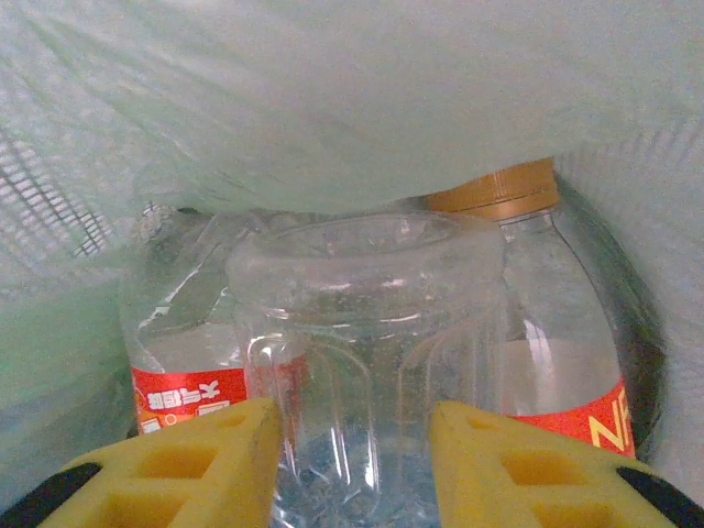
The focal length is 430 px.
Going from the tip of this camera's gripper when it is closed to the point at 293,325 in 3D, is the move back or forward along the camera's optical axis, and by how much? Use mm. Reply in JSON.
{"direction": "forward", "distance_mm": 23}

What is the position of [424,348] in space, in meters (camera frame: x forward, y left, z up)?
(0.117, -0.020, -0.023)

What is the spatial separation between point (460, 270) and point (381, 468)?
5.9 cm

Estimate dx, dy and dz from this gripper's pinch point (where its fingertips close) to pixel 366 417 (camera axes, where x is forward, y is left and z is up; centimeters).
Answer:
(2.2, -0.3, -0.8)

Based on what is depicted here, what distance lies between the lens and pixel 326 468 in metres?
0.117

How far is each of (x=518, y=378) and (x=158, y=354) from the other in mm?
102

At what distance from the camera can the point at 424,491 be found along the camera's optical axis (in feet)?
0.382

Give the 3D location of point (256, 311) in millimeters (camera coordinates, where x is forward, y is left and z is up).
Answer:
(122, 26, -13)

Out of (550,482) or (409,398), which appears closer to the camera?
(550,482)

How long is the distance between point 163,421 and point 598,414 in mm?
121

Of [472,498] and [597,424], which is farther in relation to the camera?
[597,424]

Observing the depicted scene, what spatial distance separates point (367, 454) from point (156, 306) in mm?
72

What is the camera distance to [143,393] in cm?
12.4

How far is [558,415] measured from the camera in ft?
0.388

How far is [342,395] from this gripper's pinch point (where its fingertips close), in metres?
0.022

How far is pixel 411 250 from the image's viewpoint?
121 mm

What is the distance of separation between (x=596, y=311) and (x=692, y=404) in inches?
2.39

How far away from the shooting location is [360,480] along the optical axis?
11.7cm

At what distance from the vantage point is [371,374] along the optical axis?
0.115 metres

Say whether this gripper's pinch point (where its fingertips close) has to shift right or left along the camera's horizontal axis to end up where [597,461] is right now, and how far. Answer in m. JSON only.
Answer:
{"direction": "right", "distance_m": 0.036}

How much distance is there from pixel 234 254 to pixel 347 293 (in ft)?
0.122

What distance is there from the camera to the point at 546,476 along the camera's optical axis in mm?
70

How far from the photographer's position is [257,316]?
121 mm

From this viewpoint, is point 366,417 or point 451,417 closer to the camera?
point 451,417

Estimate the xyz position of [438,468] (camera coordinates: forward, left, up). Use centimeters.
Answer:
(8.8, -1.8, -4.2)
